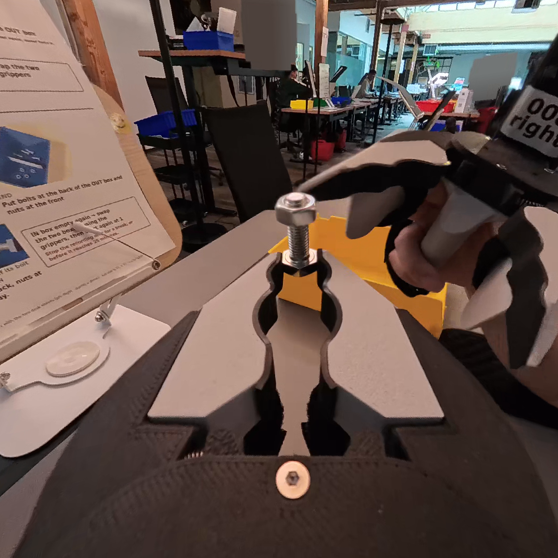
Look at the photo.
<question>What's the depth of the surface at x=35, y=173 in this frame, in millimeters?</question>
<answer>309mm</answer>
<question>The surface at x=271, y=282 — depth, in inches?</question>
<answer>4.3in</answer>
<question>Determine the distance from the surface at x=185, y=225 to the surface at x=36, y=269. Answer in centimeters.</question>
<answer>237.8cm</answer>
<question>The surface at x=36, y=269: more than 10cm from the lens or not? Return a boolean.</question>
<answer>true</answer>
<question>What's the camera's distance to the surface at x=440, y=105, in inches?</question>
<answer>40.3in</answer>
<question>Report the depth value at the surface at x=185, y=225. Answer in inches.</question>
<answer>101.3in</answer>
